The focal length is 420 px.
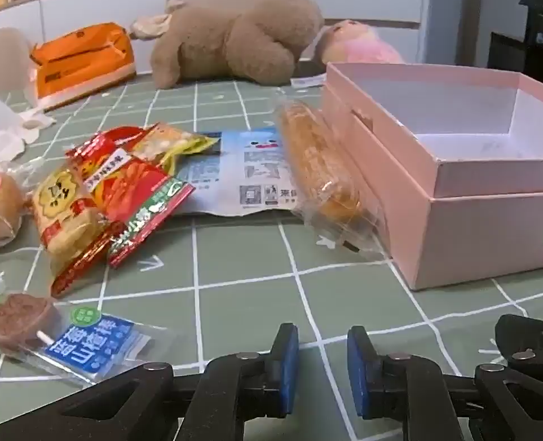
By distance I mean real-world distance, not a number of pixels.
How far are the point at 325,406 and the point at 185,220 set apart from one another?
0.491ft

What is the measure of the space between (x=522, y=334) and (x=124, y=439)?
14.6 centimetres

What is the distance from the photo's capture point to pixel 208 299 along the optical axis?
0.201m

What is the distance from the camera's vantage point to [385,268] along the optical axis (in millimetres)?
215

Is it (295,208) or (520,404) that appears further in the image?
(295,208)

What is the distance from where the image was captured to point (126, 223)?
0.237 meters

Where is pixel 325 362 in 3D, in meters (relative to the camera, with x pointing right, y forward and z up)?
(0.021, 0.165, -0.058)

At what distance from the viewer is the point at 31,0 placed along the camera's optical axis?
3.551 ft

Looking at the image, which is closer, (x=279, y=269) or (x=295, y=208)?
(x=279, y=269)

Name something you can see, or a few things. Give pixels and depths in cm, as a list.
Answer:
- orange pouch [84,60]: 51.9 cm
- long yellow pastry [323,170]: 23.1 cm
- brown plush toy [239,34]: 50.4 cm

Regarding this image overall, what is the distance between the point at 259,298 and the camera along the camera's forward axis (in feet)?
0.658

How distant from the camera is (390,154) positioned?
8.25 inches

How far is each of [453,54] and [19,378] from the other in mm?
3373

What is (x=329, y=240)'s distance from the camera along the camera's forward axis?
23.3 centimetres

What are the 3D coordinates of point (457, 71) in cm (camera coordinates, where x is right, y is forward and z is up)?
(16.6, 34.1, 13.8)

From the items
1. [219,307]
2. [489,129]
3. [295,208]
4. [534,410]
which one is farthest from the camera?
[489,129]

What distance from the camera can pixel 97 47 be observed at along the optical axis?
52.9cm

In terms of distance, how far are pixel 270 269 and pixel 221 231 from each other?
4.6cm
